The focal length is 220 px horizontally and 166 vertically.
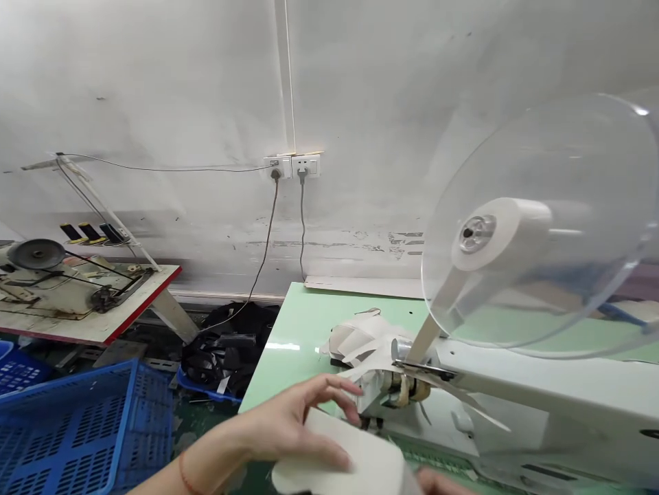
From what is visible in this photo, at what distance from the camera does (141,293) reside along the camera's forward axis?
2.567ft

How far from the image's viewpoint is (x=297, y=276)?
45.23 inches

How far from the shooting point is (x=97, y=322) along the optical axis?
2.135 feet

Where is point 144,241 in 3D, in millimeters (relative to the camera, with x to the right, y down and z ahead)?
(-983, -40, 943)

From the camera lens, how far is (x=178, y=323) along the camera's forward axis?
3.364 ft

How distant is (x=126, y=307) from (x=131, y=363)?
1.461 feet

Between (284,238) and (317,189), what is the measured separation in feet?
1.097

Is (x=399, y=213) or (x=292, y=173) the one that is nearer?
(x=292, y=173)

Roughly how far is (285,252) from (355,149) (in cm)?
63.3

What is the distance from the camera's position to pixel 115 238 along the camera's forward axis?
2.443ft

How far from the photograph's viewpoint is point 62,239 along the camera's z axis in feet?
2.562

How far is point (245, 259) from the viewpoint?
1.053m

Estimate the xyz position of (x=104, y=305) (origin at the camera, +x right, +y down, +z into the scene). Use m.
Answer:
(-0.906, 0.322, 0.679)

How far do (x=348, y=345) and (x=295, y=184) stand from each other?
65.7cm

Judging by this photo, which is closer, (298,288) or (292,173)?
(292,173)

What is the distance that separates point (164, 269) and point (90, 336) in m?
0.436

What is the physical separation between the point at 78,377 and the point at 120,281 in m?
0.634

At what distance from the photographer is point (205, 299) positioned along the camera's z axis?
57.07 inches

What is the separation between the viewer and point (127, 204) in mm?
772

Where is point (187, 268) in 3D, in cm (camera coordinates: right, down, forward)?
(-83.1, 17.1, 110.9)
